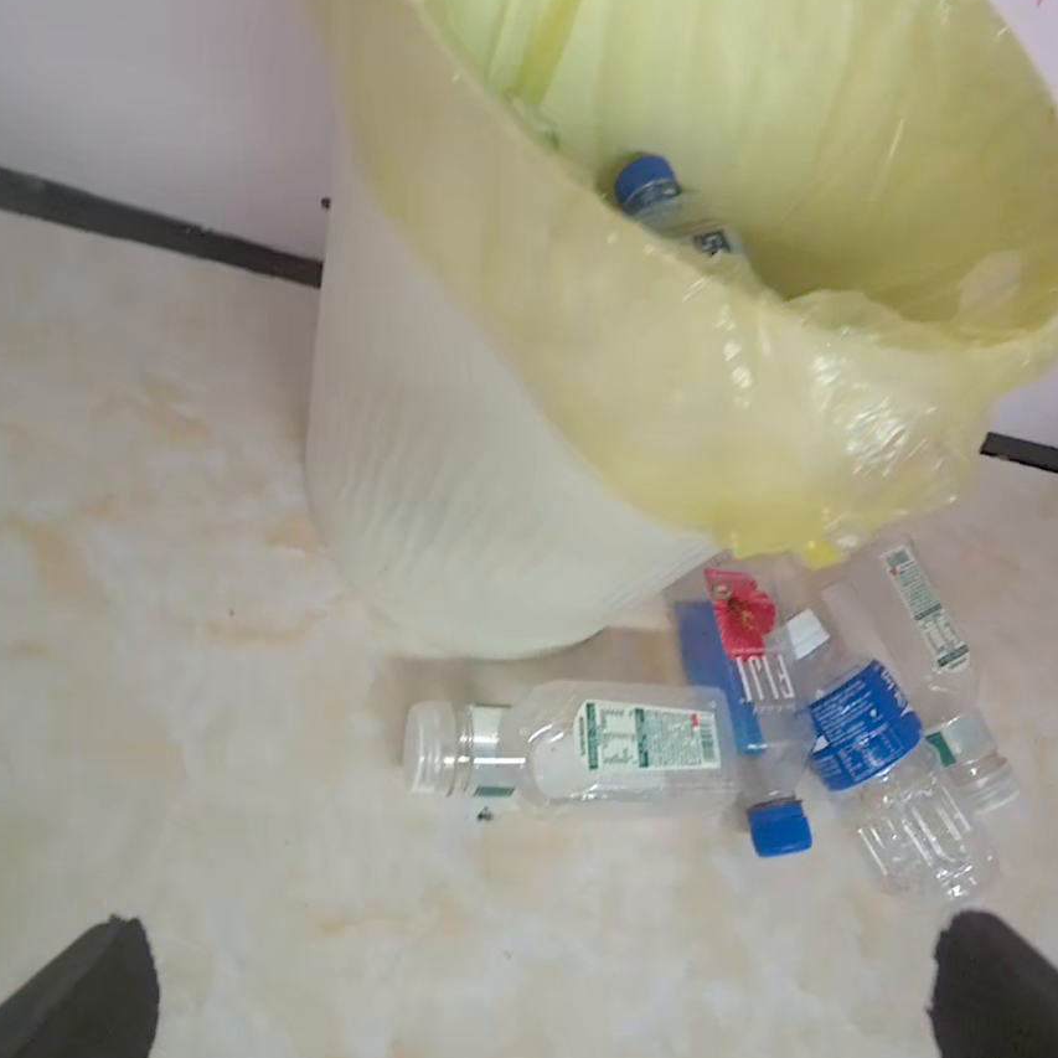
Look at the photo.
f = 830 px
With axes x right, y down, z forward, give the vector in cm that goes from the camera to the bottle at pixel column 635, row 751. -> (4.7, 11.4, 39.9)
